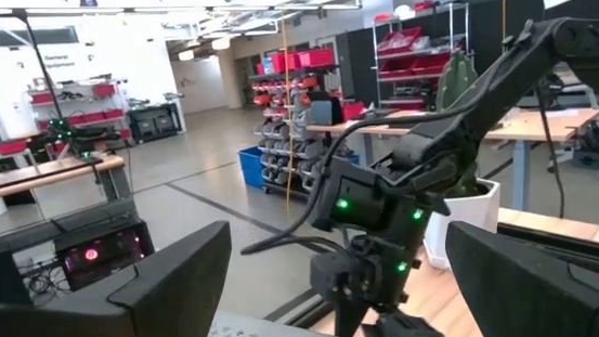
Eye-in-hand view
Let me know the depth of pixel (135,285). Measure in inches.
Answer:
2.6in
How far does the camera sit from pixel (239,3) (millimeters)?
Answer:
5183mm
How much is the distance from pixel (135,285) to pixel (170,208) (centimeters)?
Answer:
385.0cm
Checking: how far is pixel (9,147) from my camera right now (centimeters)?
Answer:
239.8cm
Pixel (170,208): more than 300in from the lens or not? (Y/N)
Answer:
N
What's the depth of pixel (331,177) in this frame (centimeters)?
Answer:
35.7cm
